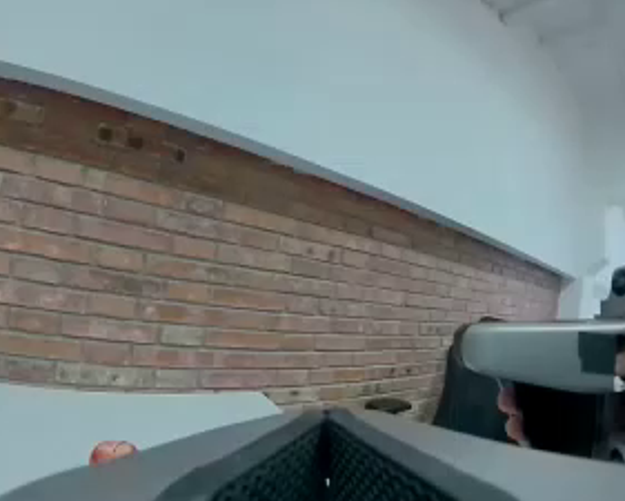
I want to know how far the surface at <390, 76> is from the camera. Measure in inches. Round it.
Maybe 43 in.

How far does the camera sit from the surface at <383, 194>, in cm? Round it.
111 cm from the camera.

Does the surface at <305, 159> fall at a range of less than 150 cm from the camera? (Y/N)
Y

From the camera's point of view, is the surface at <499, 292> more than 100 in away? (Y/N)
N

